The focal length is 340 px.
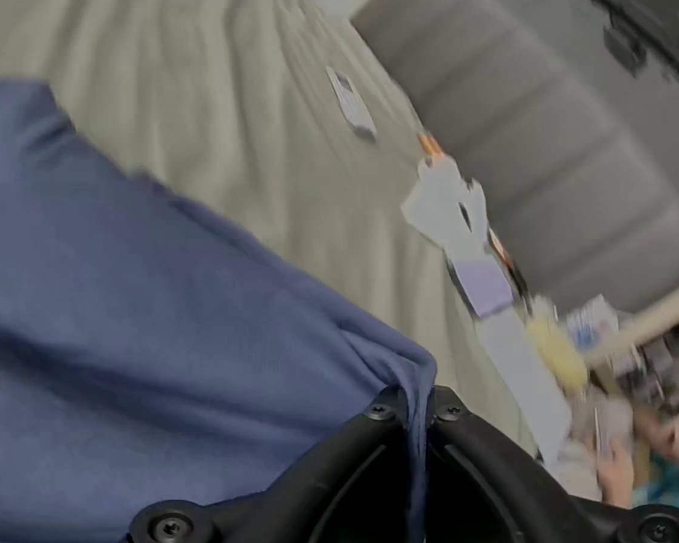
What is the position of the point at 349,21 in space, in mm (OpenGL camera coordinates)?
(-6, 674, -773)

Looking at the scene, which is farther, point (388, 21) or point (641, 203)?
point (388, 21)

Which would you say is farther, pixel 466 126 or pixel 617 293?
pixel 466 126

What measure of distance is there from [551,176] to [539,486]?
0.593m

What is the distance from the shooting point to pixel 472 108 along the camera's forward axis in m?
0.584

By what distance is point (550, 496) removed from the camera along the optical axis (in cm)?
5.0

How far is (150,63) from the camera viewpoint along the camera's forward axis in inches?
10.46

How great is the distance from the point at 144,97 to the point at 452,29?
65.5 cm

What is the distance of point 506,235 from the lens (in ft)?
1.859

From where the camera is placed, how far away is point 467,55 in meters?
0.578

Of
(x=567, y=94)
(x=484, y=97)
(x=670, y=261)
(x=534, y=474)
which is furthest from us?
(x=484, y=97)

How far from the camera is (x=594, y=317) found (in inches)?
16.70

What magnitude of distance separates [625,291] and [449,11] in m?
0.698

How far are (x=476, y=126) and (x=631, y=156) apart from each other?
0.301 m

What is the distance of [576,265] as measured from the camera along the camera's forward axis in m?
0.485

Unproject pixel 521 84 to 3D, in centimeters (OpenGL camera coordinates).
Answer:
(33.1, 35.6, -51.6)

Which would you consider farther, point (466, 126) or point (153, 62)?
point (466, 126)

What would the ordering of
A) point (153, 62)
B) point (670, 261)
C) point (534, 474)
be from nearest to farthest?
point (534, 474)
point (153, 62)
point (670, 261)

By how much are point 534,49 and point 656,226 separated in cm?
41.5

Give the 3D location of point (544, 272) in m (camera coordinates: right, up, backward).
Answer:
(0.355, -0.006, -0.524)

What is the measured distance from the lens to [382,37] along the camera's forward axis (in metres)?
0.708

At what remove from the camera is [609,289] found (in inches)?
17.72
